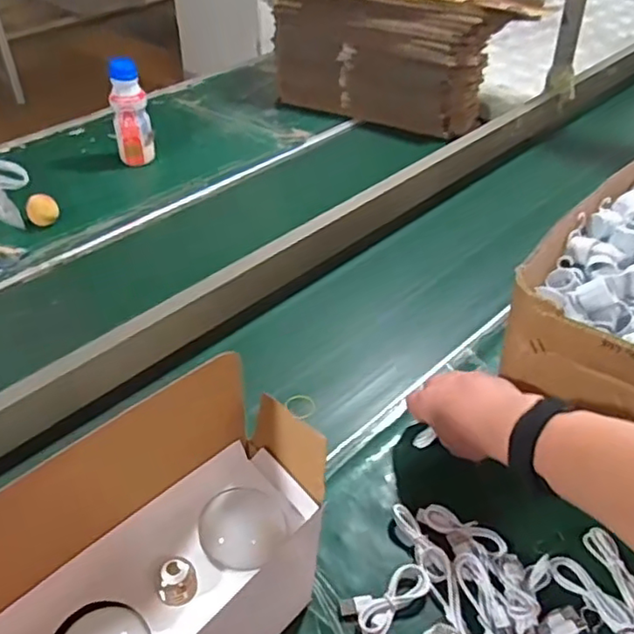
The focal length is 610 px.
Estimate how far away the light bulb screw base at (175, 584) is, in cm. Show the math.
Edges: (177, 557), (177, 606)
Physical size: about 3.0 cm
Size in the image = 606 - 557 = 49 px
Depth = focal length * physical size / size in the image = 610 * 3.0 / 49 = 37.3 cm
